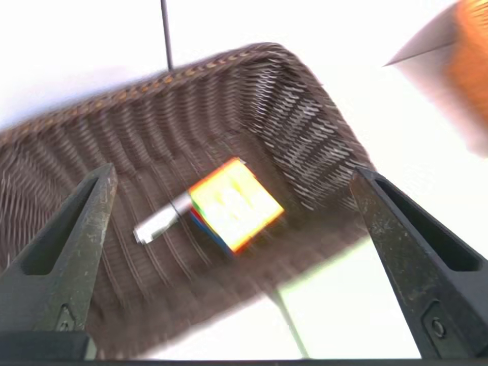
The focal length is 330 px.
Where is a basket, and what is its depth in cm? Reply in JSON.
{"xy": [242, 105], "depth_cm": 35.5}
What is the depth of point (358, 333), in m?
0.31
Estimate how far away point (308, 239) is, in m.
0.26
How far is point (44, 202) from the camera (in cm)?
32.1
